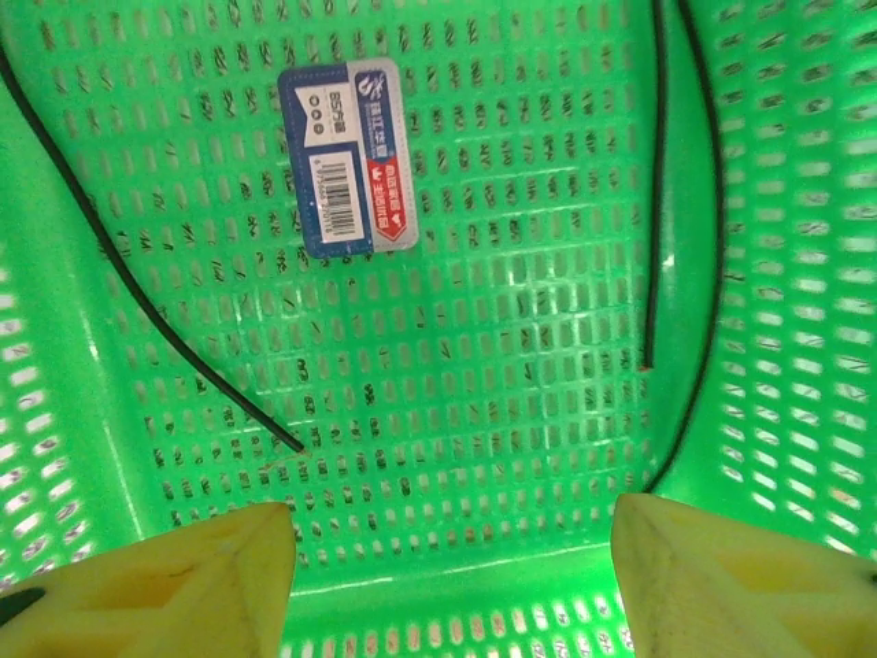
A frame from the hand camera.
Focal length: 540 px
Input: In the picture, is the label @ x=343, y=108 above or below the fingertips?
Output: above
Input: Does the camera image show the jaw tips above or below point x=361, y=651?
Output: above
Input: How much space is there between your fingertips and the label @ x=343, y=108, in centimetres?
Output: approximately 11.9 centimetres
